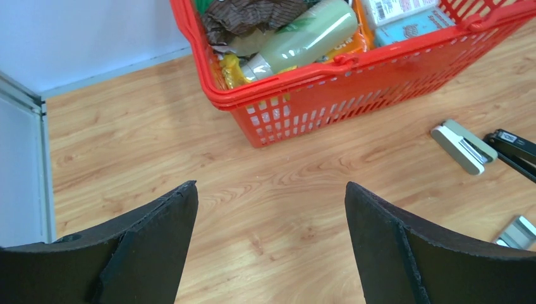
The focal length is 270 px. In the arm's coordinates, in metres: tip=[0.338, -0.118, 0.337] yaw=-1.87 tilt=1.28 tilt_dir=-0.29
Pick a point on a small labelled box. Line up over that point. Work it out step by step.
Small labelled box: at (428, 21)
Where the gripper would land: (281, 239)
Error right in the image ≈ 0.239 m
Error up in the image ≈ 0.315 m
Image right, in the arm's axes = (cos(yaw), sin(yaw)) = (cos(-1.87), sin(-1.87)) = (-0.295, -0.956)
Image up, in the arm's axes = (-sin(yaw), cos(yaw)) = (0.956, -0.295)
Move = error right × image right + error up × image up = 0.239 × (-0.295, -0.956) + 0.315 × (0.956, -0.295) = (0.231, -0.321) m
Target = tip + move = (0.338, -0.118) + (0.231, -0.321) = (0.569, -0.439) m
Length of the move = √(0.231² + (-0.321)²) = 0.395 m
Already lined up (within 0.02 m)? 0.395 ≥ 0.02, so no
